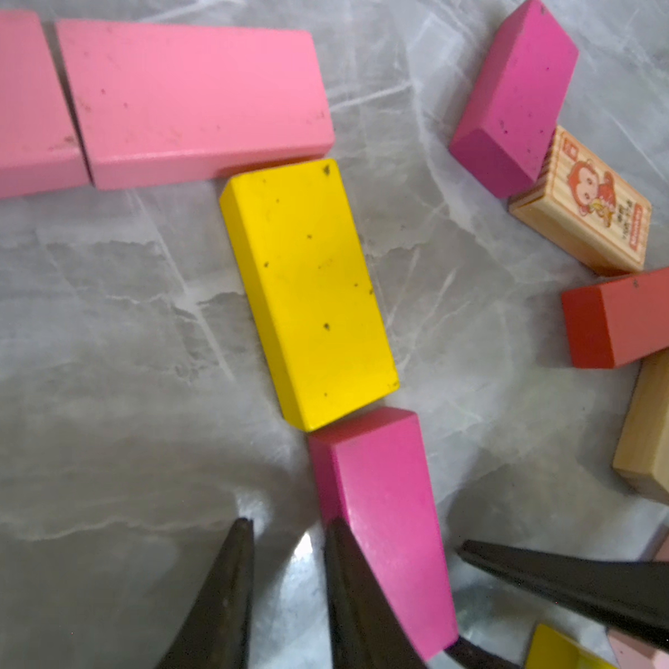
Starting from the current fingertip position, how should the arm move in the gripper frame to reach the red block @ (630, 316)? (Unit: cm) No need to be exact. right 13 centimetres / up 3 centimetres / forward 7 centimetres
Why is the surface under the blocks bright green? It isn't green; the surface is grey with pale, marble-like streaks.
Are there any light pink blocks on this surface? Yes, there are.
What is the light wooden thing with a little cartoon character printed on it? It's a small wooden block with a red printed picture on its face.
